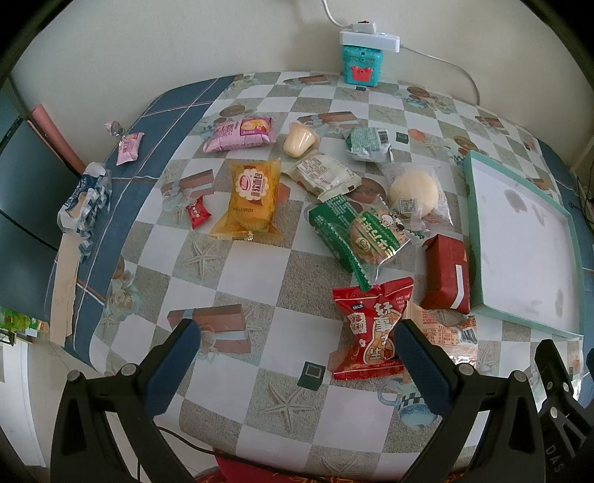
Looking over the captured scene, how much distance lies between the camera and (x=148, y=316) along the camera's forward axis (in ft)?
0.73

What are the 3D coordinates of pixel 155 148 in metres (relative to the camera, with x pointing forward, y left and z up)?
(0.347, 0.274, 0.209)

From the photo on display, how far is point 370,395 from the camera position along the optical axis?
16.9cm

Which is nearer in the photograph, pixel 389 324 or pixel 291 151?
pixel 389 324

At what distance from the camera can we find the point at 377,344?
0.509 feet

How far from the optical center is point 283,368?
0.619ft

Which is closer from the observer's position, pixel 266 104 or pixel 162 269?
pixel 162 269

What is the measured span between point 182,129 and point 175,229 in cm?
24.4

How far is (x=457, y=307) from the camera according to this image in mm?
179

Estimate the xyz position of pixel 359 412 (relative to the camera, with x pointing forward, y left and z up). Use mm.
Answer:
(163, -57, -140)

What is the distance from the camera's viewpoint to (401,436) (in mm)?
145

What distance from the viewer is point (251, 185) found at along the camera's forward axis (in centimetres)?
22.2

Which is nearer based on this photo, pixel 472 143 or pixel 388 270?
pixel 388 270

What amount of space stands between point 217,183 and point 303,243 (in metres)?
0.15

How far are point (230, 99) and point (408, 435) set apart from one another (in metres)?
0.59

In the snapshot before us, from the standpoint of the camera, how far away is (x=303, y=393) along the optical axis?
0.580 ft

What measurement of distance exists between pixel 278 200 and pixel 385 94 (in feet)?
1.08
